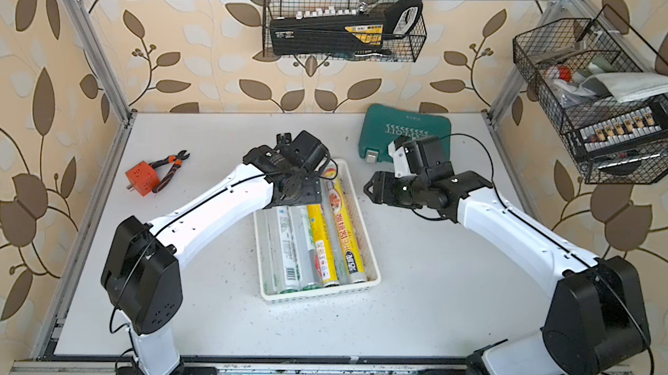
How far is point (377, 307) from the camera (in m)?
0.861
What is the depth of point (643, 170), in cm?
71.2
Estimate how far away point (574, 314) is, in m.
0.431
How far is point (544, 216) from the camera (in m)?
1.045
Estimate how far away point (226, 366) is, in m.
0.784
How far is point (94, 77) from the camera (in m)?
1.110
